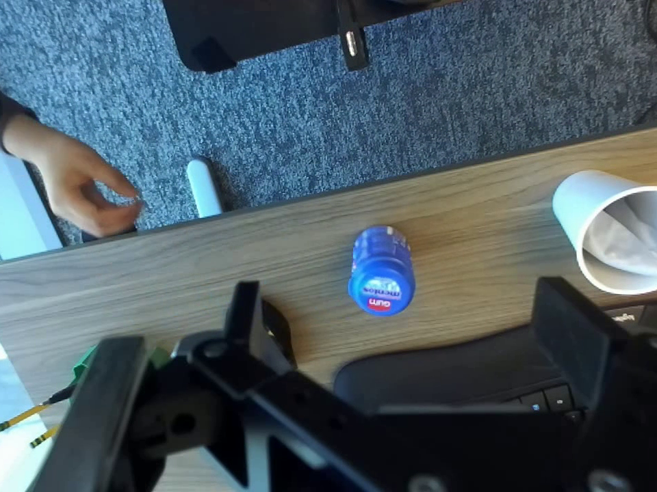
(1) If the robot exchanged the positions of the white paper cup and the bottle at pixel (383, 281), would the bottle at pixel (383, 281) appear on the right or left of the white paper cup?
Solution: right
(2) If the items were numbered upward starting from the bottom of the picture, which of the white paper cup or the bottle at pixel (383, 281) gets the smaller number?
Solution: the bottle
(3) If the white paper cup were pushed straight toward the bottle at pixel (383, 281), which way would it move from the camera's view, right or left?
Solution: left
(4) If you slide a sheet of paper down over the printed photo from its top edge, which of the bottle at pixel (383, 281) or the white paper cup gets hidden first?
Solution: the white paper cup
